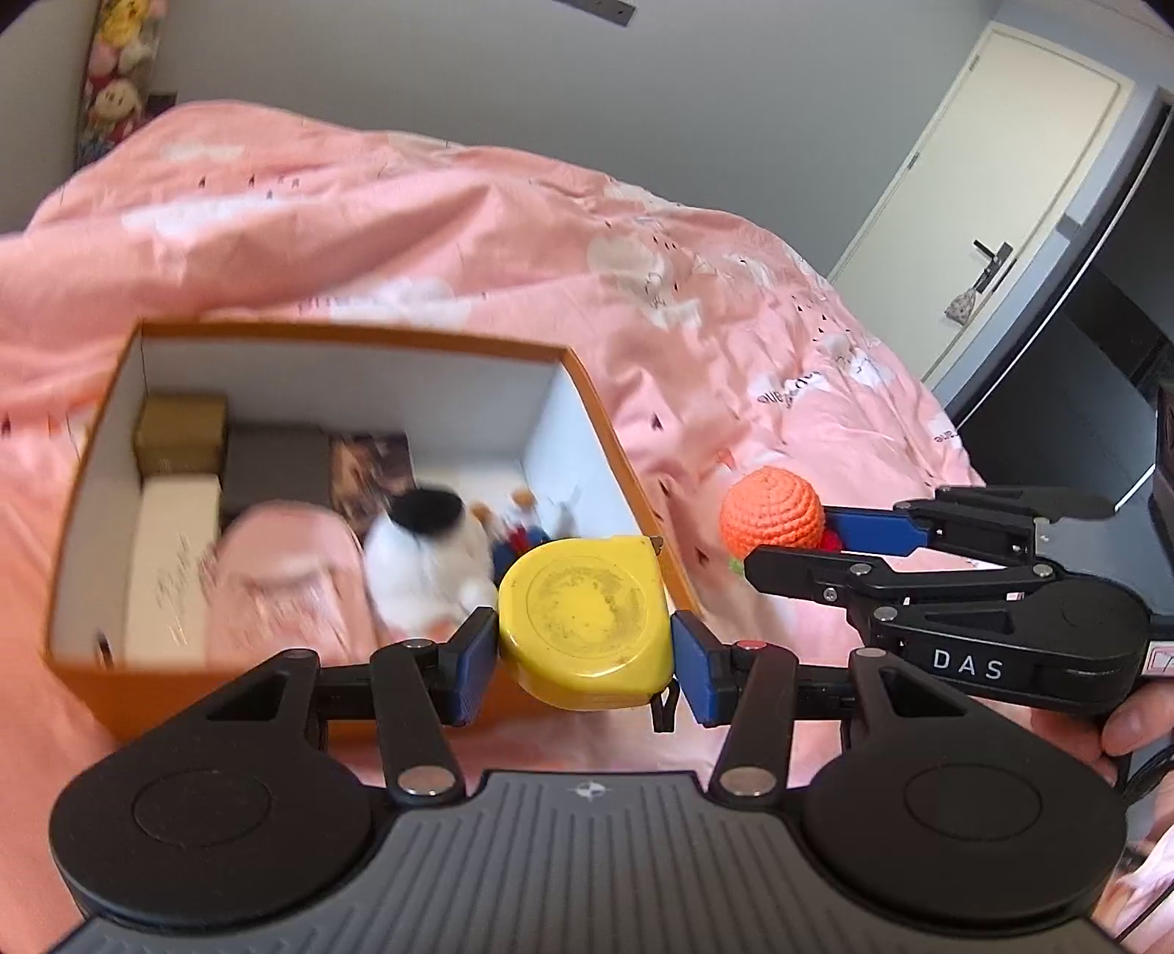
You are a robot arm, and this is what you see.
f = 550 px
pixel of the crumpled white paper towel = Not in frame.
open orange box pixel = 565,443
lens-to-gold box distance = 26 cm.
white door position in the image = 984,183
